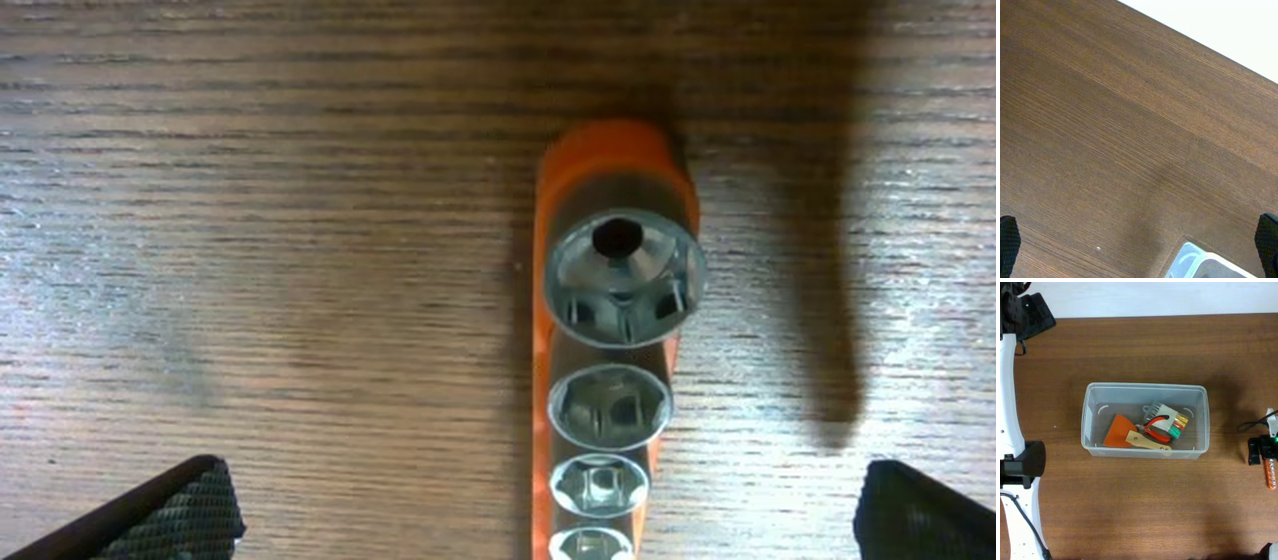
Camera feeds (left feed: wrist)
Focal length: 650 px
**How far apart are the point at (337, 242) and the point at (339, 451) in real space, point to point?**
Approximately 1.7 inches

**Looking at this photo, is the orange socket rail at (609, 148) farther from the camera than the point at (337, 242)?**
Nope

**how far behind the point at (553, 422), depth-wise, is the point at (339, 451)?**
Approximately 1.6 inches

